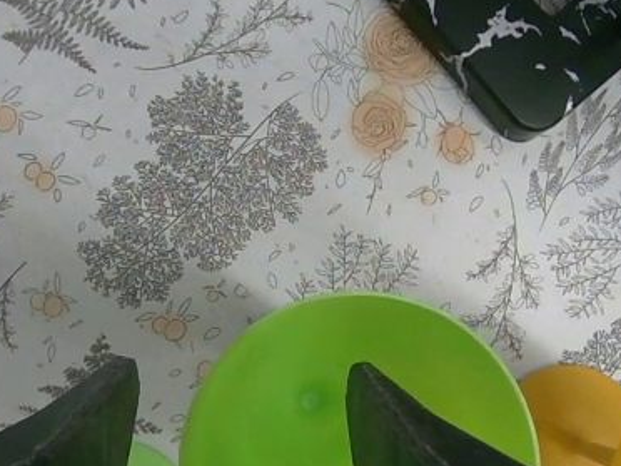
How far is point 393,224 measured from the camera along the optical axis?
1.062 ft

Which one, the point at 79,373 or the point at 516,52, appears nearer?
the point at 79,373

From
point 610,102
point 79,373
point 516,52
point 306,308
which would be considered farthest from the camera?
point 610,102

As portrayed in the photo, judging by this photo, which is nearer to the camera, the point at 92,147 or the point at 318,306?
the point at 318,306

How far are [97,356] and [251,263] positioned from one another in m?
0.087

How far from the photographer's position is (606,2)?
32.7 centimetres

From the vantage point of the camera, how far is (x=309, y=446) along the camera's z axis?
0.486ft

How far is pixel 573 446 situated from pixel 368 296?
0.705 ft

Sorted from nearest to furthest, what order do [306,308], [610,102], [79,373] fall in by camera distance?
[306,308], [79,373], [610,102]

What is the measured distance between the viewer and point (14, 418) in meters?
0.293

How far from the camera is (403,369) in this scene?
154 mm

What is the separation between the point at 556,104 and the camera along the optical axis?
319 mm

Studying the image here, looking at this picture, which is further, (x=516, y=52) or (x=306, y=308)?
(x=516, y=52)

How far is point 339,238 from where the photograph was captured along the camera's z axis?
32.0 cm

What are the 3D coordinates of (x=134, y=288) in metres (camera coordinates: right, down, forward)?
(-0.085, 0.027, 0.306)

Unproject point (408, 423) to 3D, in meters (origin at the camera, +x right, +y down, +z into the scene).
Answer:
(0.015, 0.030, 0.102)

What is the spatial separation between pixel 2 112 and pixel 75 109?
0.118 ft

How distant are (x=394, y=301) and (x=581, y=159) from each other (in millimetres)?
224

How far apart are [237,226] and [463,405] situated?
0.182 m

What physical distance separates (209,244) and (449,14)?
0.512 ft

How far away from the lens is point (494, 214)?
1.081 feet

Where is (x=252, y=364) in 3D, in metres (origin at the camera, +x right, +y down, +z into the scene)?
(-0.013, 0.030, 0.147)

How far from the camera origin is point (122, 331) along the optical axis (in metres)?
0.303
